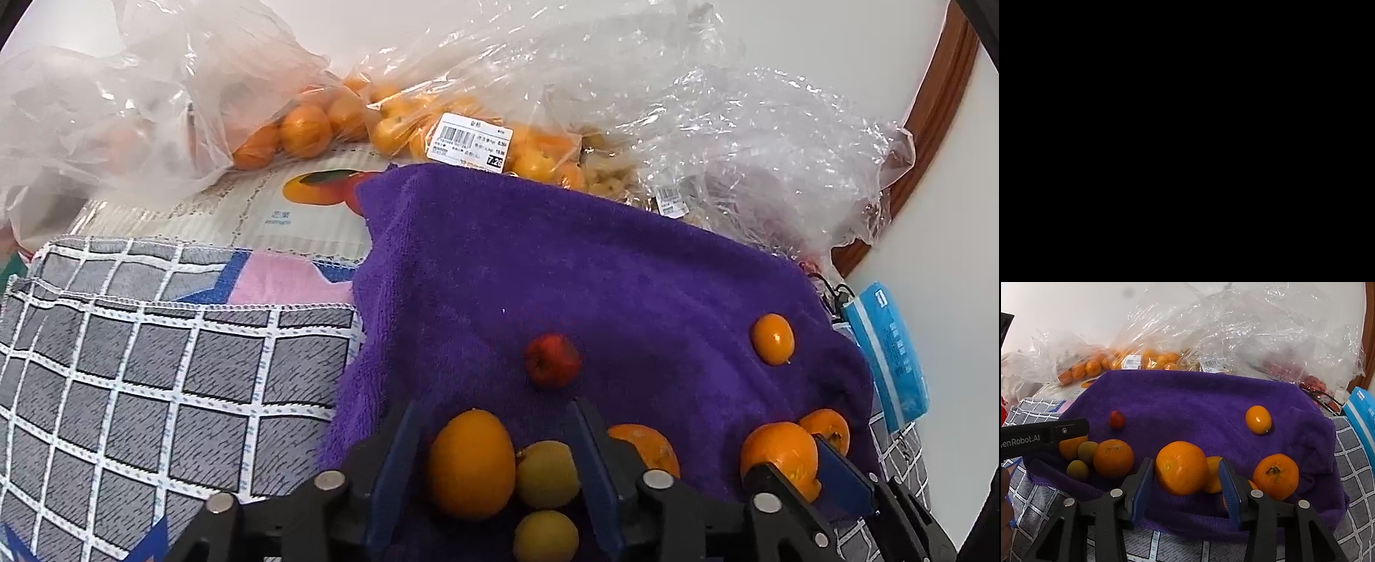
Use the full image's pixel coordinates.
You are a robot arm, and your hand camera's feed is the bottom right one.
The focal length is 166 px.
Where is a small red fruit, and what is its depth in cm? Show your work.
Location: (1117, 419)
Endpoints: (1117, 410), (1117, 430)
Apparent size = 430 - 410 = 20 px
Real size ≈ 2.5 cm
Distance from the camera = focal length * real size / apparent size = 166 * 2.5 / 20 = 20.8 cm
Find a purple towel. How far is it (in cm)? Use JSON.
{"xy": [1197, 404], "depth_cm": 23.5}
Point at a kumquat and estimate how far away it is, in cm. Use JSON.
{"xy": [1258, 419], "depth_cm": 18.0}
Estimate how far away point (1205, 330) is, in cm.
27.1
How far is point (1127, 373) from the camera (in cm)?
26.0
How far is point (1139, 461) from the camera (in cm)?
16.7
